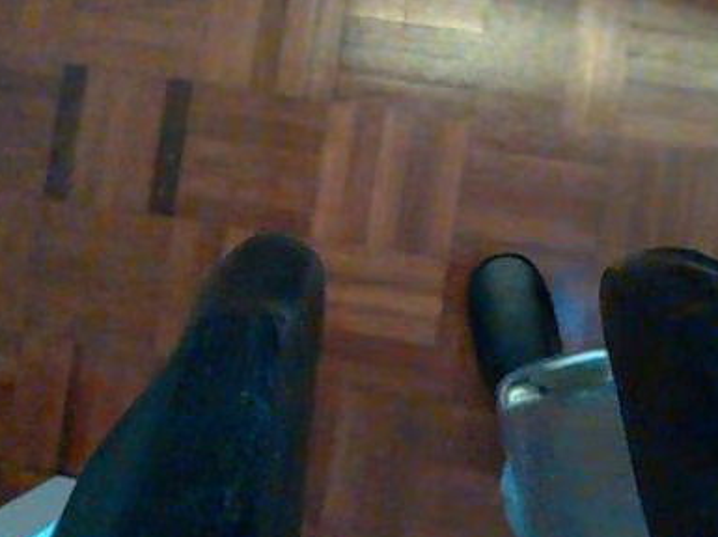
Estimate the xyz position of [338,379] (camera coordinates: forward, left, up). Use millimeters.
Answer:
(686, 19, -100)

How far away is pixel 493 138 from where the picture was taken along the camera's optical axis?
25.96 inches

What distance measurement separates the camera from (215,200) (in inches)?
27.33

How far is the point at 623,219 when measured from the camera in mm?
652

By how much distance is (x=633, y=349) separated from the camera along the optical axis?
92 millimetres

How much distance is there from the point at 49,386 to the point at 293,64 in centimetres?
37.7

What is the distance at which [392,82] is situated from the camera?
669 mm

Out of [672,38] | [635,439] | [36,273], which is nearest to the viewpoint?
[635,439]

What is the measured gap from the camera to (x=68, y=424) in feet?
2.365

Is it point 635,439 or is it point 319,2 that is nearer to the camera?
point 635,439

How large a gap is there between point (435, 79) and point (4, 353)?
47.6 centimetres

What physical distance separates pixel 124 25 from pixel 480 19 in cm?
32.9

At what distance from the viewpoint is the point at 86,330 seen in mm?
716

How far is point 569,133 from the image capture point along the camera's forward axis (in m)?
0.650

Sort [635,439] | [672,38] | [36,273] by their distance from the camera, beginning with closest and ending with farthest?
[635,439] < [672,38] < [36,273]

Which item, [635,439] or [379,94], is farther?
[379,94]

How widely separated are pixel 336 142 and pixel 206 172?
0.406ft

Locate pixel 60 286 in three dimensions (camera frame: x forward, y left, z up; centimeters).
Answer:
(71.8, 27.9, -1.6)

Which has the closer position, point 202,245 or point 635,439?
point 635,439

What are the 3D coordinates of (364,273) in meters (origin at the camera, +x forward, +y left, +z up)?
(0.678, -0.004, -0.004)

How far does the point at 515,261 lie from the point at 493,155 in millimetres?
97

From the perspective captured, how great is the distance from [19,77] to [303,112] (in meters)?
0.274

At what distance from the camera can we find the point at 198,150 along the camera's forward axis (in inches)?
27.35
